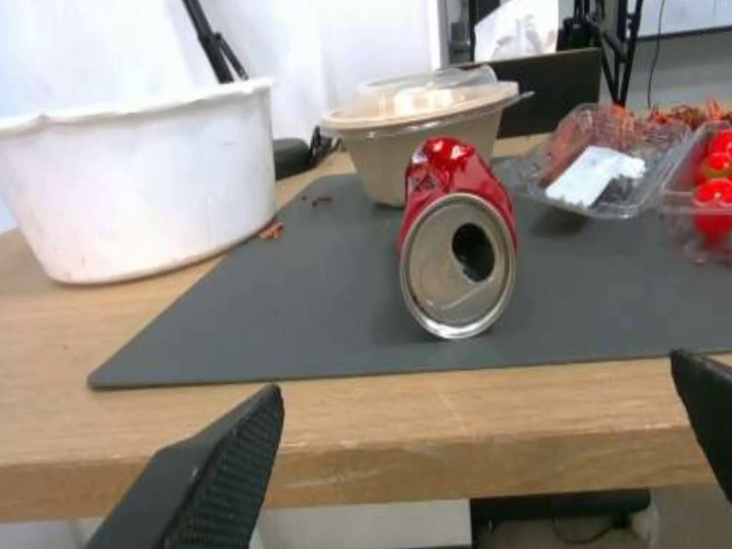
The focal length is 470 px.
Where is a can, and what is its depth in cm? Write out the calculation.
Position in the image: (458, 240)
Edges: (400, 234), (517, 242)
Span in the image = √((517 − 400)² + (242 − 234)²) = 117 px
Actual span ≈ 5.2 cm
Distance = focal length × actual span / span in the image = 470 × 5.2 / 117 = 20.9 cm
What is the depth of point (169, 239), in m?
0.35
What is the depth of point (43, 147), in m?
0.30
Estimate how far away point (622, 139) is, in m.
0.42
